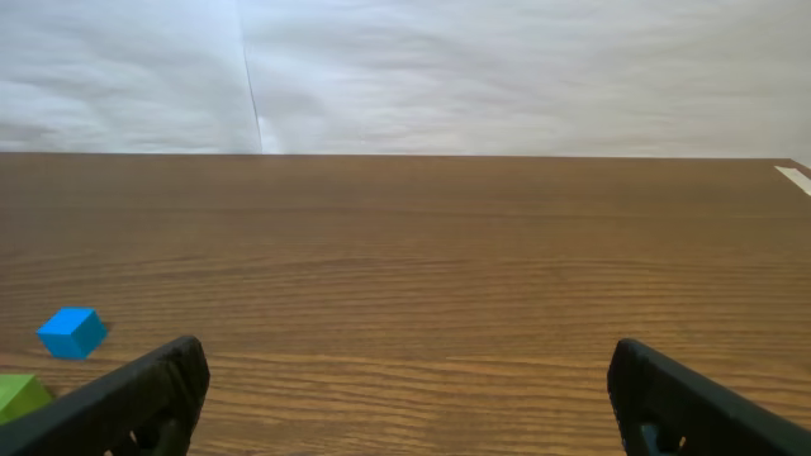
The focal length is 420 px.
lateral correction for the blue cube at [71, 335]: Left: 24.4 cm
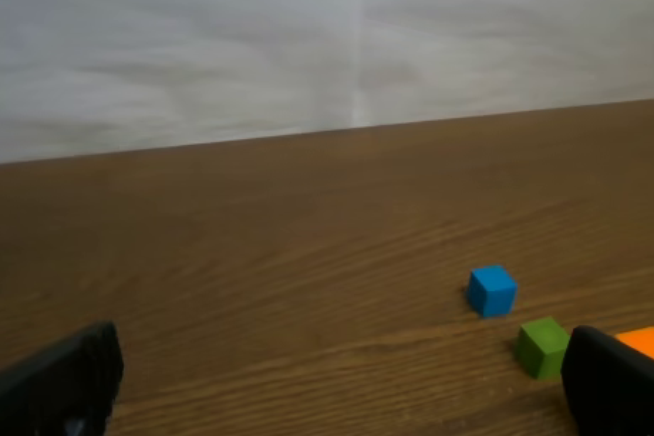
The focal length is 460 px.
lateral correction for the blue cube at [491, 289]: Right: 10.3 cm
